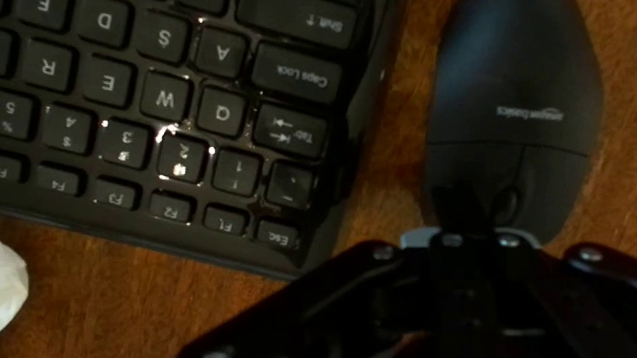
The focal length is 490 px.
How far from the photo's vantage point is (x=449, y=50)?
170 mm

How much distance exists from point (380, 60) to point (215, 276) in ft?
0.36

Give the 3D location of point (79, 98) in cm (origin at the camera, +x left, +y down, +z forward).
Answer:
(7.9, -2.7, 17.1)

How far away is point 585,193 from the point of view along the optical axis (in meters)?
0.20

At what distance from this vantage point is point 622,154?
0.622ft

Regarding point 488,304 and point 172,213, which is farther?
point 172,213

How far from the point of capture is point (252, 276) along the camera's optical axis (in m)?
0.21

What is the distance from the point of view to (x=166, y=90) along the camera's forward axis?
16.7 cm

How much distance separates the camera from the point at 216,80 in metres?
0.17

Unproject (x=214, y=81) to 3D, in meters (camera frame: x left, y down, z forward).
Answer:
(0.034, -0.033, 0.168)

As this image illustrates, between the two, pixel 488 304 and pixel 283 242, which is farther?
pixel 283 242

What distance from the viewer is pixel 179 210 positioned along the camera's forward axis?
17.5cm

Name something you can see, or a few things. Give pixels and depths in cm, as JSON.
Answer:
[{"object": "small black mouse", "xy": [517, 58], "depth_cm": 15.7}, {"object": "long black keyboard", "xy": [220, 48], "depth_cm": 16.4}]

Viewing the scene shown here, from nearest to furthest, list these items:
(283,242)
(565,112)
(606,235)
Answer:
(565,112), (283,242), (606,235)

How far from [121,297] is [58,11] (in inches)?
4.50

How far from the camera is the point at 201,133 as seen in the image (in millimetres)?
172

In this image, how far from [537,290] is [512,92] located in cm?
8.1

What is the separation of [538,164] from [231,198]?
0.11 metres
